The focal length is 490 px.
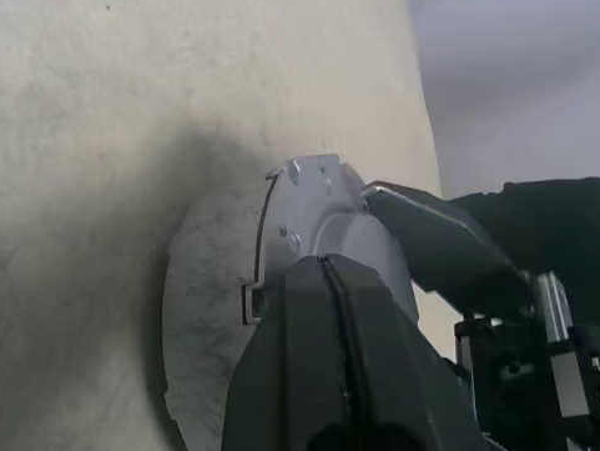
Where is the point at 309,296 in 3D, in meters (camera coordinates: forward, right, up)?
(0.075, 0.002, -0.011)

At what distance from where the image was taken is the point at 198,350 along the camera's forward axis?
0.326 feet

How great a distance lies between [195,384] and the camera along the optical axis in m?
0.100

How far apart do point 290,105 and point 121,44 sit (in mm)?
102

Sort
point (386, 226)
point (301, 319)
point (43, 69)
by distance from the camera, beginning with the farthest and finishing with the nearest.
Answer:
point (386, 226) > point (43, 69) > point (301, 319)

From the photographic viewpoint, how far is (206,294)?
9.9 cm

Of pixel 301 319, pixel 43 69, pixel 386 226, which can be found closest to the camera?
pixel 301 319

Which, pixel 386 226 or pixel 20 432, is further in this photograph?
pixel 386 226

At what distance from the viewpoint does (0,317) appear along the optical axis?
0.258ft

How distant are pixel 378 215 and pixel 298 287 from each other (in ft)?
0.244

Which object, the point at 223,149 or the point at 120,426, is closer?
the point at 120,426

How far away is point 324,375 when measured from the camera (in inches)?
2.48

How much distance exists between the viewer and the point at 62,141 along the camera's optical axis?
3.78 inches

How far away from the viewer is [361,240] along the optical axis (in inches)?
5.28

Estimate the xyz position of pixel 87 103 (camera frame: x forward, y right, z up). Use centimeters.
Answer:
(10.4, -4.6, 2.7)

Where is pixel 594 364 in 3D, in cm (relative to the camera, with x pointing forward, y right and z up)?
(13.7, 8.0, -3.8)

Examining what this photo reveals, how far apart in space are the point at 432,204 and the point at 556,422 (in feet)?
0.217

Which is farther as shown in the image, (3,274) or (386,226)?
(386,226)

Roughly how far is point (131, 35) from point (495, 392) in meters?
0.142

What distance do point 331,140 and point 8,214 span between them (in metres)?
0.189

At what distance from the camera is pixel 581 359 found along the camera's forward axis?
13.8cm

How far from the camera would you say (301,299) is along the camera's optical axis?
74 mm
